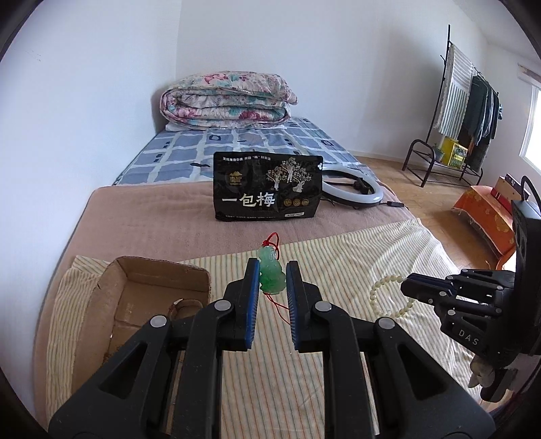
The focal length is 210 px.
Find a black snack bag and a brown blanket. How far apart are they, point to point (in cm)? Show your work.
Black snack bag: pixel (256, 186), depth ≈ 43.0 cm
Brown blanket: pixel (156, 221), depth ≈ 42.1 cm
Gap in the image plane ≈ 24.0 cm
Depth gap = 43.0 - 42.1 = 0.9 cm
Total distance = √(gap in the image plane² + depth gap²) = √(24.0² + 0.9²) = 24.0 cm
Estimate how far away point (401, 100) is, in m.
1.525
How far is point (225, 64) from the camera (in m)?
1.182
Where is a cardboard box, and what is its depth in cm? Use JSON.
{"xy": [134, 290], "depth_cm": 27.1}
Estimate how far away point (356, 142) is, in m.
1.772
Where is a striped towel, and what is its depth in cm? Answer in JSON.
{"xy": [271, 386], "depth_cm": 20.1}
